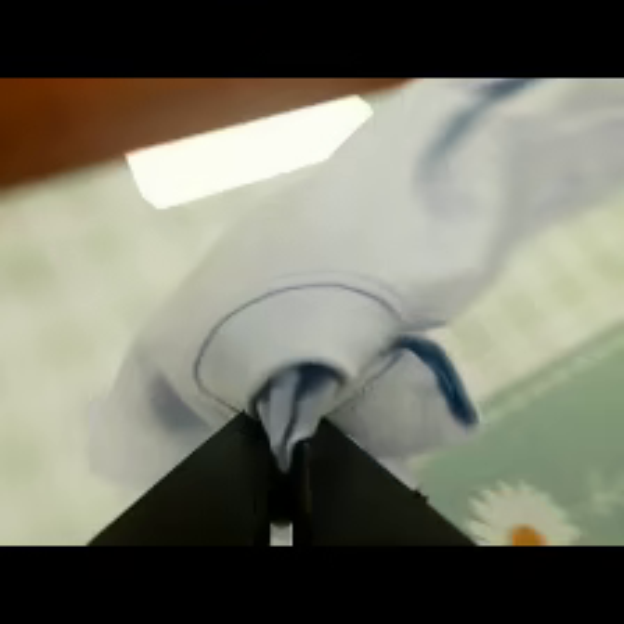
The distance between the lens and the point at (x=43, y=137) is 0.700 m.
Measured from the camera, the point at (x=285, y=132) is 0.776 m away.
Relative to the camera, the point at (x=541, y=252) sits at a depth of 0.800 m.
